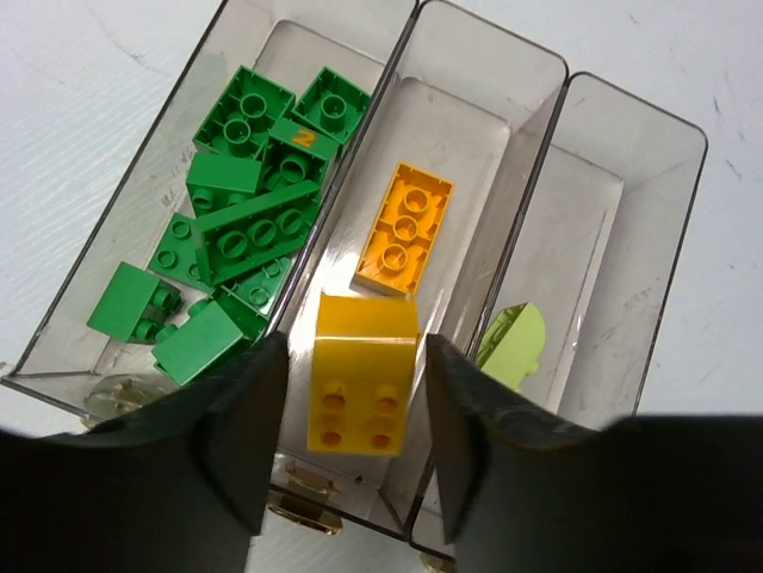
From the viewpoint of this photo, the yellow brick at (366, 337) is 13 centimeters away.
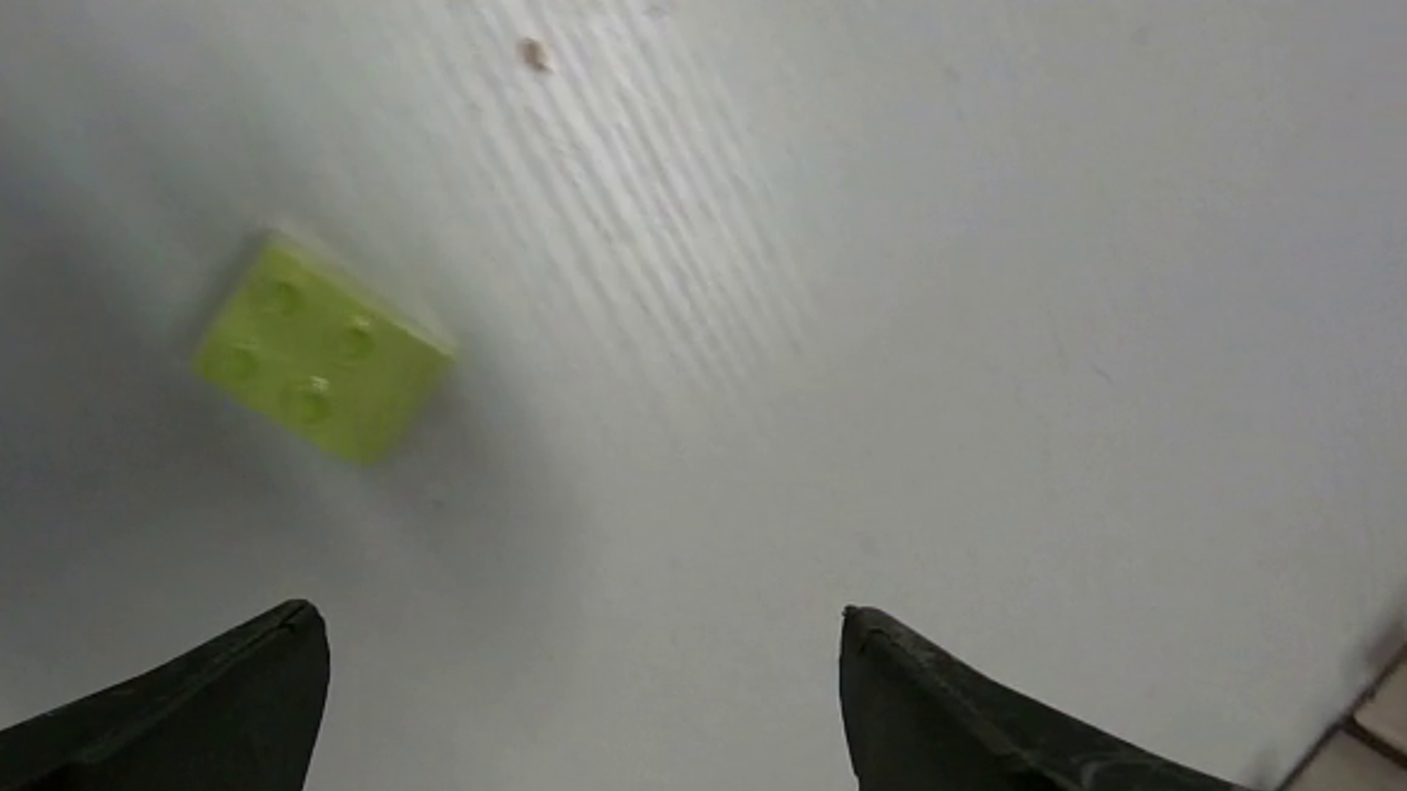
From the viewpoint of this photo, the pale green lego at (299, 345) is 19 centimeters away.
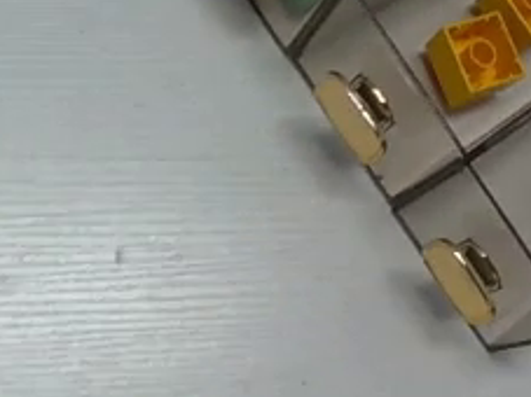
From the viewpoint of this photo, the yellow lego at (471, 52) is 40 centimeters away.
